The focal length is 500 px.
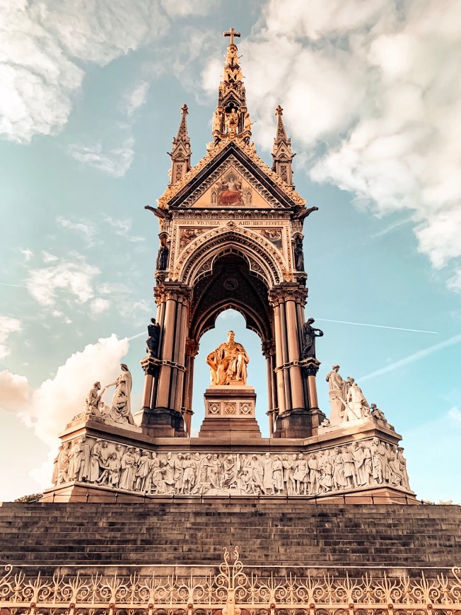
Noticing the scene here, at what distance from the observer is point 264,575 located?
28.7 feet

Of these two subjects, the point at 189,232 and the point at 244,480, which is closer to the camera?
the point at 244,480

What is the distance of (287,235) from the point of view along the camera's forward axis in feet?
72.9

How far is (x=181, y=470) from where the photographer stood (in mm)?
16781

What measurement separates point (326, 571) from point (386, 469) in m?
7.13

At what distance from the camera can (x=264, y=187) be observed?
23406 millimetres

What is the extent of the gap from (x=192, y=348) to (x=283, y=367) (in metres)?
7.56

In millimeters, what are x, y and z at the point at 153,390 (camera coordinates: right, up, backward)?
(-2930, -3173, -19078)

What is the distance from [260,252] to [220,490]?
405 inches

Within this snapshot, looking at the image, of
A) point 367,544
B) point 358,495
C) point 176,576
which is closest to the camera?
point 176,576

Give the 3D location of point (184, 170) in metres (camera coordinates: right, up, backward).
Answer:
(-2.25, 6.79, -24.66)

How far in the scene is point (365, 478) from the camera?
1546cm

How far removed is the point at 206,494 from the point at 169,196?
13277 millimetres

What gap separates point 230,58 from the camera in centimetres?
3144

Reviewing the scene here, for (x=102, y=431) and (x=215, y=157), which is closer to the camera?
(x=102, y=431)

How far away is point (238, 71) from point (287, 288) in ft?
55.6

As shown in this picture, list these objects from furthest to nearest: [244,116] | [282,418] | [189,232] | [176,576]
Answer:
[244,116] > [189,232] > [282,418] > [176,576]

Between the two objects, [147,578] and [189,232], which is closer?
[147,578]

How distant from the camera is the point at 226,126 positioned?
28.0 m

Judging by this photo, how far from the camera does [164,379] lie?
18938 millimetres

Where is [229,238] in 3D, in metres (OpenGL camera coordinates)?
(-0.05, 3.07, -22.25)

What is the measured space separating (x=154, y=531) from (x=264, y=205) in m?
15.8

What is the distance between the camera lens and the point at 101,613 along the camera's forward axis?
254 inches
